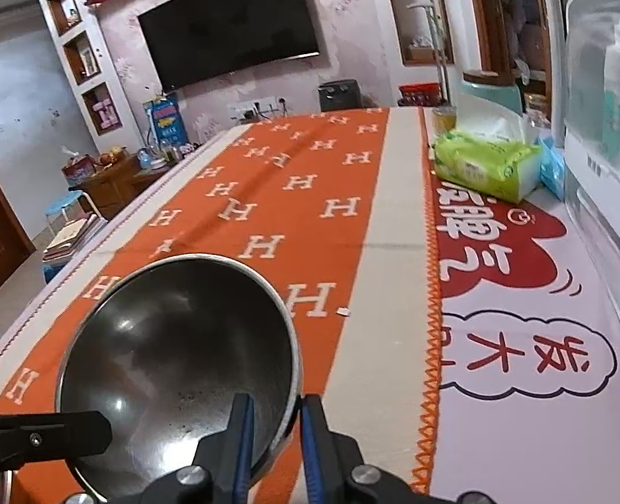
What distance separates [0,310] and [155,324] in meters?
3.029

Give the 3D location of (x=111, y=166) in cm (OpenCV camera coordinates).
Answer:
(-138.4, -66.0, 228.2)

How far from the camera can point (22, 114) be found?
2.614 m

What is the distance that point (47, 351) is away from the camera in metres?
0.338

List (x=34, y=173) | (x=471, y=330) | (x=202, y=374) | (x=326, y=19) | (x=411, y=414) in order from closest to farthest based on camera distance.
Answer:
(x=202, y=374), (x=411, y=414), (x=471, y=330), (x=326, y=19), (x=34, y=173)

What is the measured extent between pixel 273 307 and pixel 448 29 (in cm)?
200.2

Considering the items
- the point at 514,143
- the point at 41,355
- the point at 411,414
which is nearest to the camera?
the point at 411,414

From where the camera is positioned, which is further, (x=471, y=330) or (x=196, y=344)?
(x=471, y=330)

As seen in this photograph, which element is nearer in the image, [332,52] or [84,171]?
[332,52]

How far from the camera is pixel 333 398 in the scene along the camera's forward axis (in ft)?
0.778

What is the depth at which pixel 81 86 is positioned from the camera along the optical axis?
7.199ft

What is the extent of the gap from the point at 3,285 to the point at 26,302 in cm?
81.3

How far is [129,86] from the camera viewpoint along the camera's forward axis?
88.72 inches

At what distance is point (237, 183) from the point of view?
60.8cm

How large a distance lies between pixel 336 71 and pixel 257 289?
6.948ft

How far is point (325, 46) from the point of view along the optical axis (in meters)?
1.877

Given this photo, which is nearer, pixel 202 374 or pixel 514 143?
pixel 202 374

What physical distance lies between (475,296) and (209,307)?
9.20 inches

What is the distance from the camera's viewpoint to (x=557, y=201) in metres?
0.400

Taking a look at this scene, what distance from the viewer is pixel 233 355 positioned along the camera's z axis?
0.485 feet

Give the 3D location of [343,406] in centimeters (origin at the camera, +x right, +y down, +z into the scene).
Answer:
(2.4, 10.4, 23.1)

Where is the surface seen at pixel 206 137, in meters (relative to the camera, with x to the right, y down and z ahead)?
(-0.701, -0.826, 2.412)

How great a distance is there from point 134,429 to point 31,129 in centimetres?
399.9
